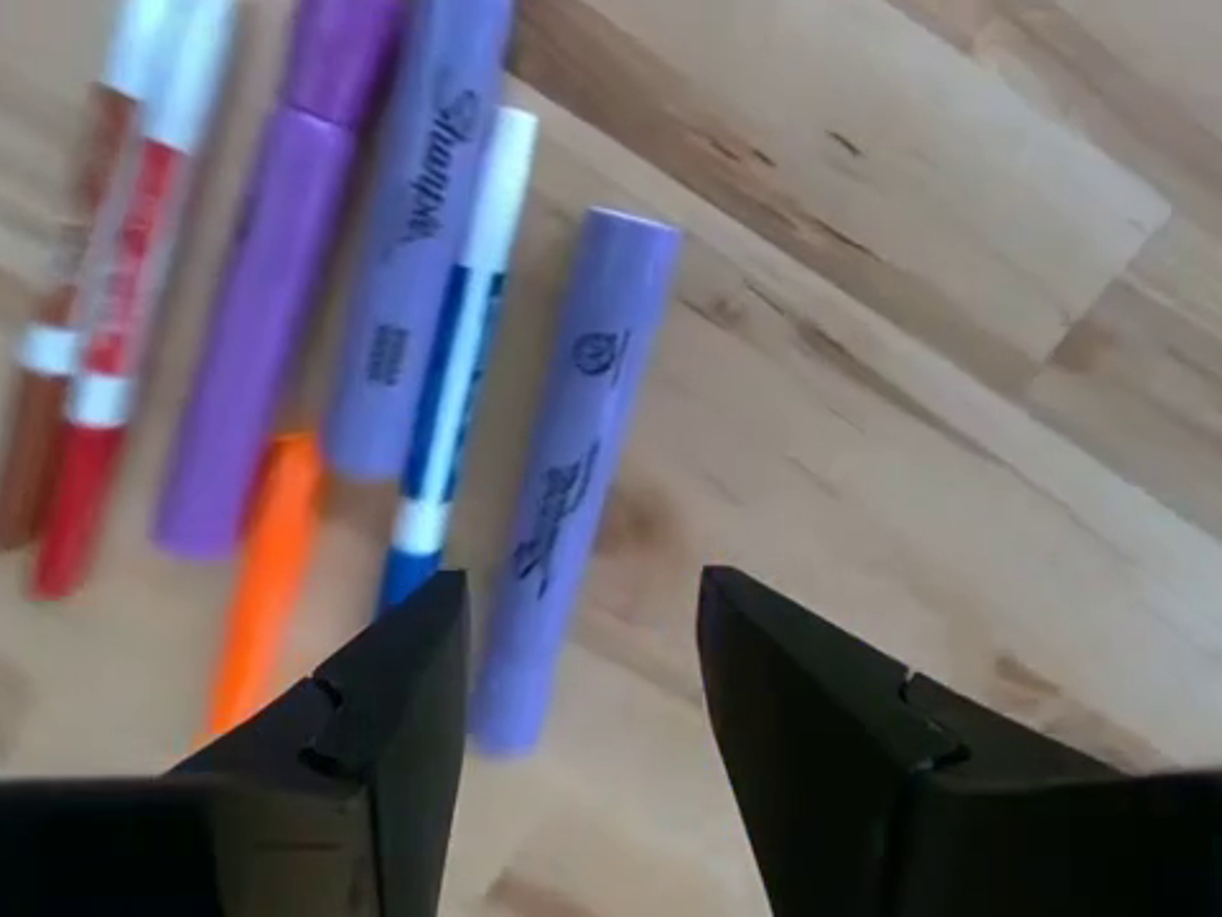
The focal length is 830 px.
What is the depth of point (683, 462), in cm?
17.5
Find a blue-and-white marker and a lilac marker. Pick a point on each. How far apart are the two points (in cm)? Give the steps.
Blue-and-white marker: at (474, 294), depth ~ 15.8 cm
Lilac marker: at (627, 258), depth ~ 15.0 cm
Difference in the image plane ~ 2.9 cm
Depth difference = 15.8 - 15.0 = 0.8 cm
Total distance = sqrt(difference in the image plane**2 + depth difference**2) = sqrt(2.9**2 + 0.8**2) = 3.0 cm
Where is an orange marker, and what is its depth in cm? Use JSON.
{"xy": [291, 472], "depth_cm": 17.7}
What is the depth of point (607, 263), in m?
0.151
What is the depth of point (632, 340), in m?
0.154
